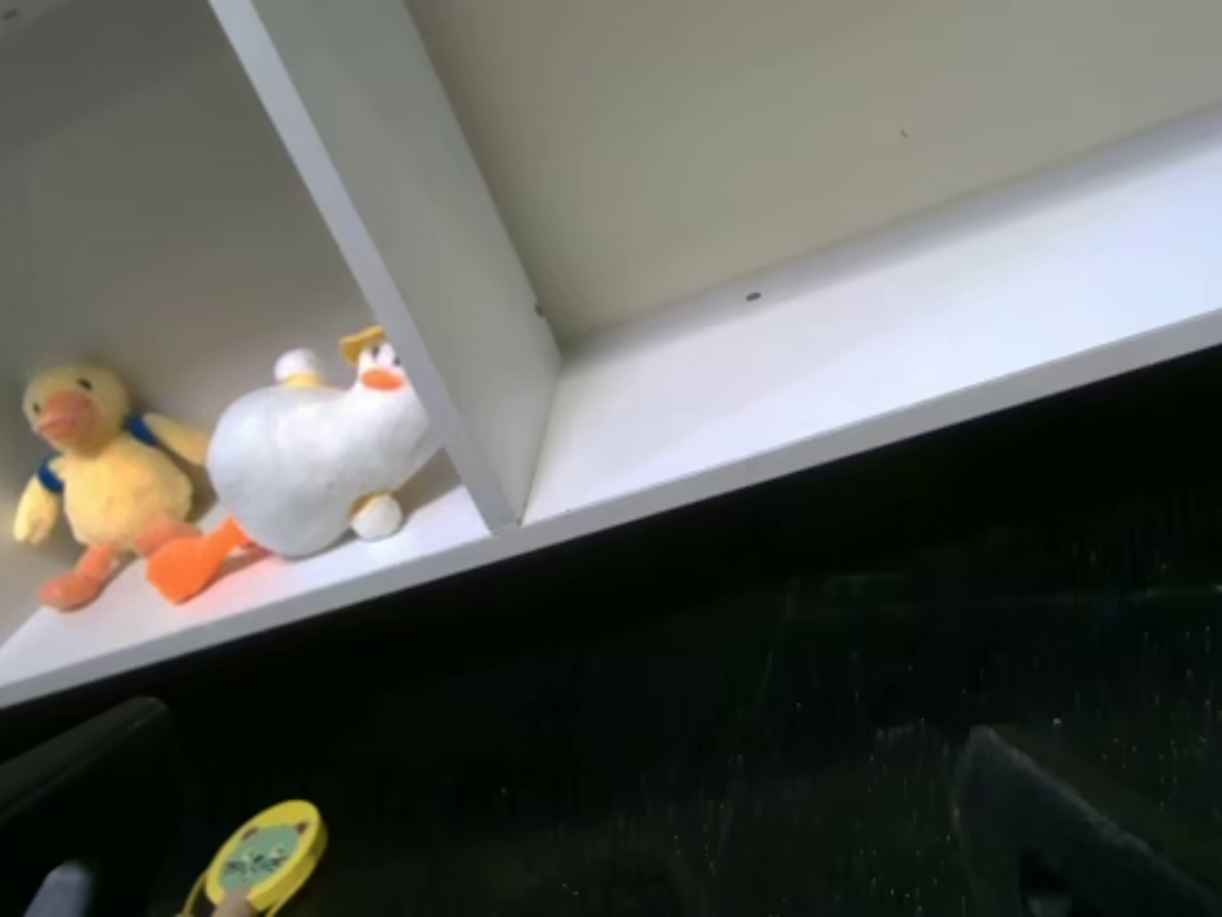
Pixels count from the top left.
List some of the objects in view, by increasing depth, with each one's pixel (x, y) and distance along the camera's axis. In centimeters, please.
yellow round tape measure: [276, 852]; 33.9 cm
white duck plush toy: [296, 464]; 35.5 cm
yellow duck plush toy: [110, 477]; 45.6 cm

